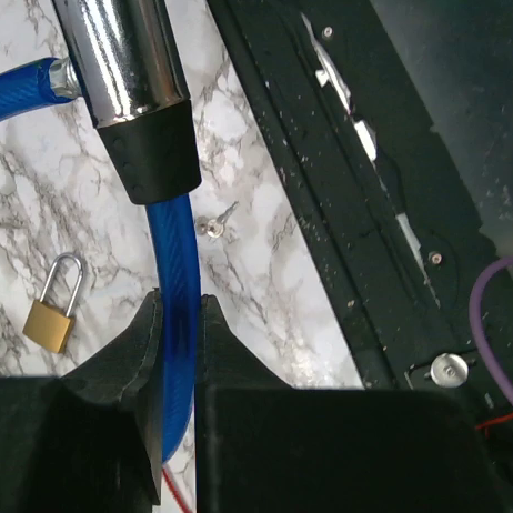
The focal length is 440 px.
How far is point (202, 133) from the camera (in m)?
0.469
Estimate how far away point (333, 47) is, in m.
0.427
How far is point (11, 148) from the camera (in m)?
0.550
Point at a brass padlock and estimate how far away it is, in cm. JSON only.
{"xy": [49, 327], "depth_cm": 50.7}
